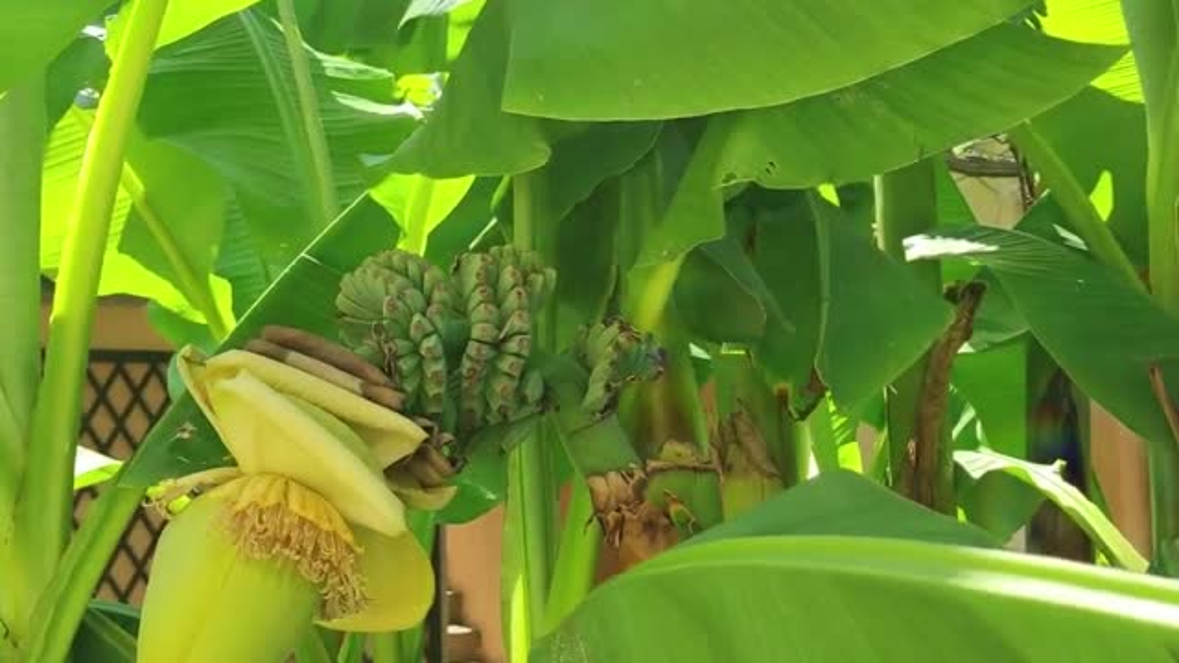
Operator: Estimate, in the real 3D scene, the distance from point x=339, y=34 to point x=172, y=569. Report lengths in feet. Just the number.
Robot: 3
Operator: Does the green banana bunch at pixel x=450, y=332 fall at a range of less than 14 feet from the camera? Answer yes or no.
Robot: yes
Operator: i need the depth for point x=172, y=569
Report lengths in feet. Just the number.
Robot: 7
Operator: Depth check: is point x=739, y=166 in front of point x=339, y=34 from the camera's point of view? Answer yes or no.
Robot: yes
Operator: Report the depth value at point x=266, y=175. Report lengths in feet. Just the number.
Robot: 10
